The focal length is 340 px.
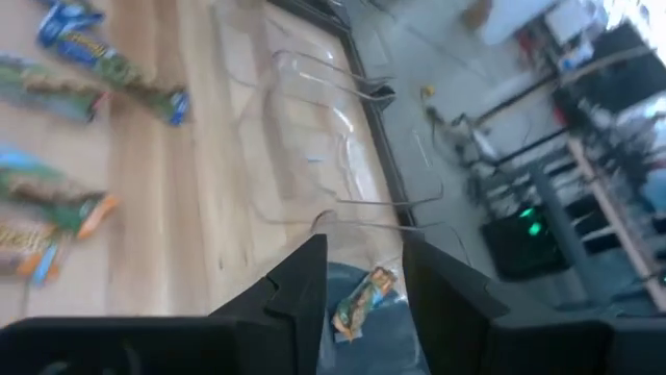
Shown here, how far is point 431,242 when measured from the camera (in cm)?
51.9

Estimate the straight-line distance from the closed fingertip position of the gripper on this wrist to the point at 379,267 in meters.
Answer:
0.36

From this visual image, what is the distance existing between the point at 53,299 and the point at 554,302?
10.533 ft

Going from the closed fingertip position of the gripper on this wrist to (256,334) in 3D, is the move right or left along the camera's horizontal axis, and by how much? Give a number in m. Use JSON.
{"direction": "left", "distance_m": 0.020}

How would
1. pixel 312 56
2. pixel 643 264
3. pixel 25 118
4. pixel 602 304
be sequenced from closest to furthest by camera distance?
1. pixel 25 118
2. pixel 312 56
3. pixel 643 264
4. pixel 602 304

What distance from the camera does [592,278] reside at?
96.94 inches

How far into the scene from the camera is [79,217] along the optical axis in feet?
0.84

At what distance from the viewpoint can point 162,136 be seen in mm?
343

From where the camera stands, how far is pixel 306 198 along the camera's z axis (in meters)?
0.44

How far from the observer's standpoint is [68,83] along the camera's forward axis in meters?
0.28

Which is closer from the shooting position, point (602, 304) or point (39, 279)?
point (39, 279)

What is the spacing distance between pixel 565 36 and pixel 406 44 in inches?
61.82

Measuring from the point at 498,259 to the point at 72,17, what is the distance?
2946mm

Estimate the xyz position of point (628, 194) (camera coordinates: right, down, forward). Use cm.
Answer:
(221.9, 2.6, 251.9)

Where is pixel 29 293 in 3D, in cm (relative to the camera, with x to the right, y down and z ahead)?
(-20.8, 7.0, 22.9)

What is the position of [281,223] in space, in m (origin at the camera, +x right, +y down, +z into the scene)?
(-0.061, 0.038, 0.395)

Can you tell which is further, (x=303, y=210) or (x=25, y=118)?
(x=303, y=210)

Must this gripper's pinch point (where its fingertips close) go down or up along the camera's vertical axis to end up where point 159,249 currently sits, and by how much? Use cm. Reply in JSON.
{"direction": "down", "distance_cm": 3.3}

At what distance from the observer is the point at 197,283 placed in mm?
304

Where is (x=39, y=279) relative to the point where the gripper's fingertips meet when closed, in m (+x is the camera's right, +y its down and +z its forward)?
(-0.215, 0.043, 0.122)

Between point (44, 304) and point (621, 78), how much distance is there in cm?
347.9

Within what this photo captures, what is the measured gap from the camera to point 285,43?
0.56 meters

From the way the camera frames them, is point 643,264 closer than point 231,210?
No

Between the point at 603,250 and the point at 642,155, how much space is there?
78.4cm

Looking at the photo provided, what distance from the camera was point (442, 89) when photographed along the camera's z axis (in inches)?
143.19

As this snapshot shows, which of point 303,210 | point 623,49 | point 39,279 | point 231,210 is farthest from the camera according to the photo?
point 623,49

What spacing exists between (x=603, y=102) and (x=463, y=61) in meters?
1.74
